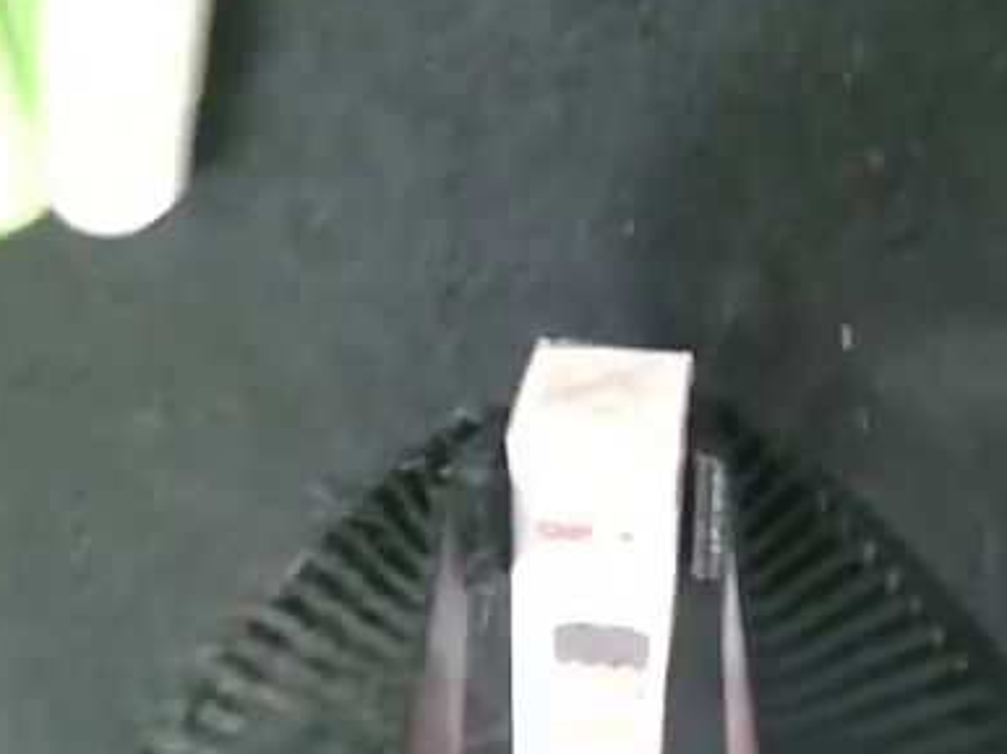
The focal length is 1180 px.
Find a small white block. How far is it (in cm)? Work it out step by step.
Location: (598, 630)
Opposite edges: (513, 590), (672, 602)
Size in pixels = √((672 − 513)² + (602 − 590)²) = 159 px
True size ≈ 1.7 cm
Distance from the camera = focal length × true size / size in pixels = 1180 × 1.7 / 159 = 12.6 cm
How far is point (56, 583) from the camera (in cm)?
16.8
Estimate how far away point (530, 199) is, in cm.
12.4
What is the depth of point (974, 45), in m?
0.11
